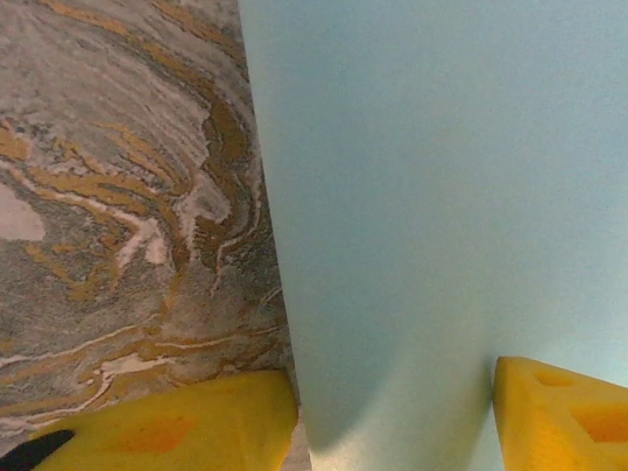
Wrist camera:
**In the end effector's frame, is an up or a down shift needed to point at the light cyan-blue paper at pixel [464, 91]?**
Up.

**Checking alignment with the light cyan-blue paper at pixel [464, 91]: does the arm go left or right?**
Right.

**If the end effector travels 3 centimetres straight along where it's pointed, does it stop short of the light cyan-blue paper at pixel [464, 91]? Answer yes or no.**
No.

